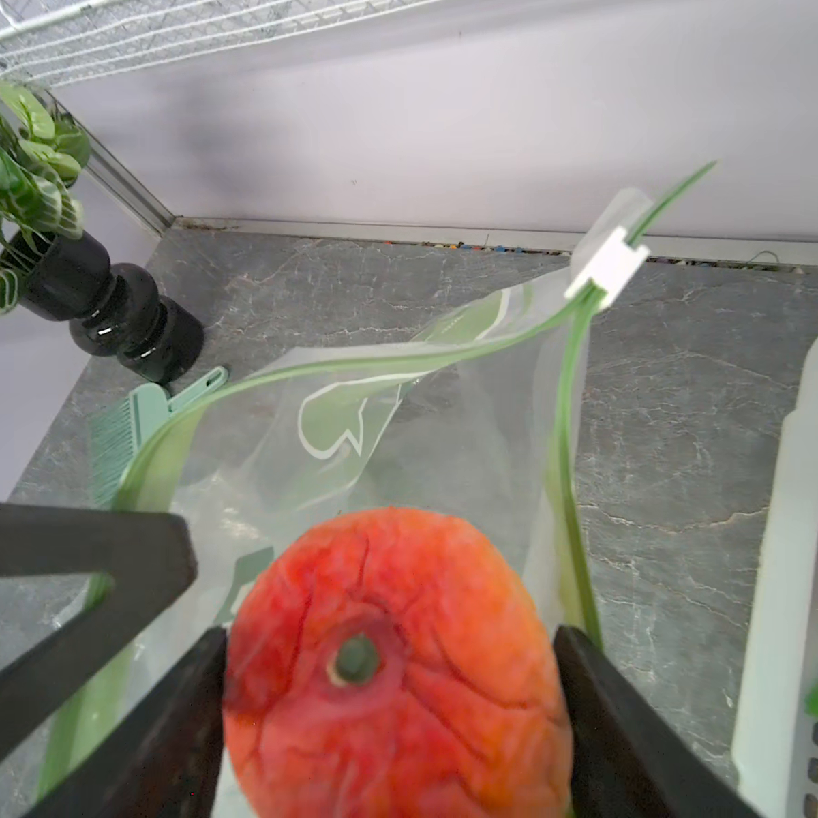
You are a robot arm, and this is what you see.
**Question:** Fingertips: closer than 1cm to the orange-red fruit @ (446, 739)?
**Answer:** no

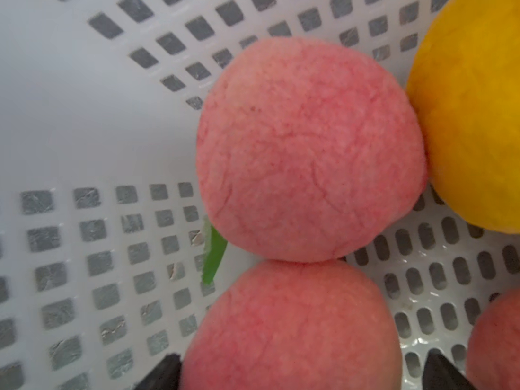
**Question:** Fingertips: closer than 26cm to the white basket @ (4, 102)?
**Answer:** yes

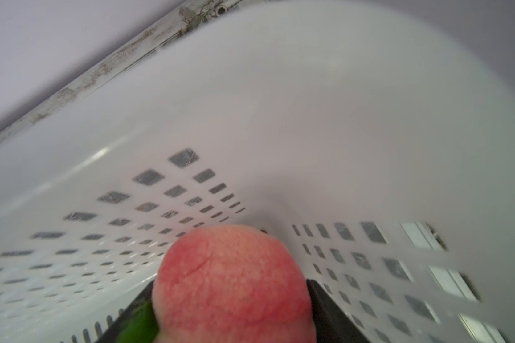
**Question:** Fingertips: closer than 6cm to the peach?
**Answer:** yes

